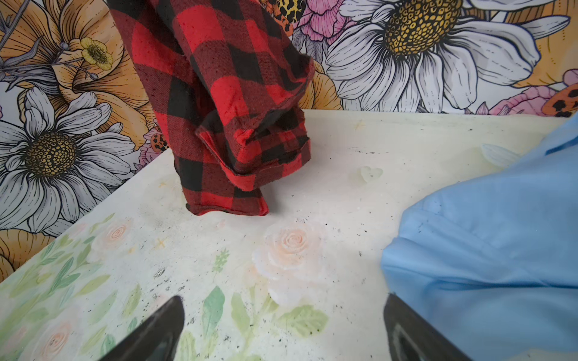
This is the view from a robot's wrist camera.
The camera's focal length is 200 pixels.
Q: What's the left-right, up-down, front-back correction to get the jaws on the cloth located at (x=225, y=74) in inches?
A: 2.1 inches to the left, 3.6 inches up and 6.4 inches forward in the gripper frame.
